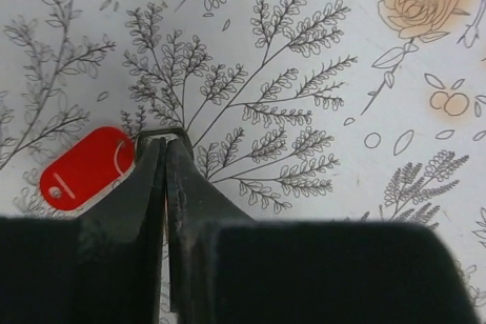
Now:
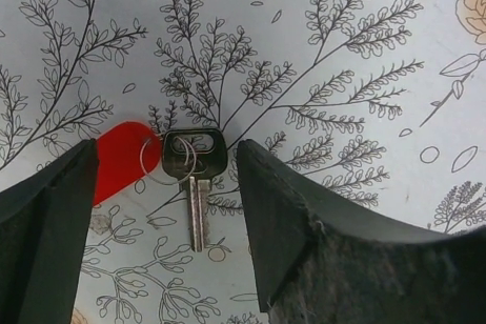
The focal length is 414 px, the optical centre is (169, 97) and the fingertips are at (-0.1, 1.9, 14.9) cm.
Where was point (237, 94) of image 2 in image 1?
[197, 95]
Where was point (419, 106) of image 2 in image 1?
[358, 97]
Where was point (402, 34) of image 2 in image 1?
[335, 33]
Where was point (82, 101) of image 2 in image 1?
[61, 111]
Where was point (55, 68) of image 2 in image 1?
[36, 83]
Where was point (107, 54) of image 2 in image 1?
[82, 67]
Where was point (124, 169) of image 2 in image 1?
[101, 171]
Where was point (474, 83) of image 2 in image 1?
[403, 73]
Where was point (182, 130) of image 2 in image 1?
[151, 132]
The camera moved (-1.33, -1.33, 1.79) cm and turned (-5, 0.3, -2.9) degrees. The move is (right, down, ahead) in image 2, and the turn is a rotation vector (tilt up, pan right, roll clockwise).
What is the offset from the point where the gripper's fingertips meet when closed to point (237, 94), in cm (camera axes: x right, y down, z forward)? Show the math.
Match in image 1: (197, 95)
Lens distortion: small
With the camera's turn undone = (197, 95) rotated by (5, -0.3, 2.9) degrees = (196, 60)
Disparity in x = 196 - 237 = -41 px
Pixels from centre = 196 - 169 = 27 px
Depth = (focal length * move right - pixels from centre * move ahead) / disparity = (414 * (-1.33) - 27 * 1.79) / (-41) = (-550.62 - 48.33) / (-41) = -598.95 / (-41) = 14.6 cm
Right of the camera = (x - centre x) * depth / focal length = (237 - 169) * 14.6 / 414 = 2.4 cm
Down from the camera = (y - centre y) * depth / focal length = (94 - 97) * 14.6 / 414 = -0.1 cm
From the fingertips = (right, down, depth) - fingertips = (2.4, -0.1, 14.6) - (-0.1, 1.9, 14.9) = (2.5, -2.0, -0.3) cm
Between the fingers? maybe
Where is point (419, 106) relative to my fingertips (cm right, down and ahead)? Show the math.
Match in image 1: (358, 97)
Lens distortion: small
With the camera's turn undone = (358, 97) rotated by (5, -0.3, 2.9) degrees = (357, 70)
Disparity in x = 357 - 419 = -62 px
Pixels from centre = 357 - 169 = 188 px
Depth = (focal length * move right - pixels from centre * move ahead) / disparity = (414 * (-1.33) - 188 * 1.79) / (-62) = (-550.62 - 336.52) / (-62) = -887.14 / (-62) = 14.3 cm
Right of the camera = (x - centre x) * depth / focal length = (419 - 169) * 14.3 / 414 = 8.6 cm
Down from the camera = (y - centre y) * depth / focal length = (106 - 97) * 14.3 / 414 = 0.3 cm
From the fingertips = (right, down, depth) - fingertips = (8.6, 0.3, 14.3) - (-0.1, 1.9, 14.9) = (8.7, -1.6, -0.6) cm
Between the fingers? no
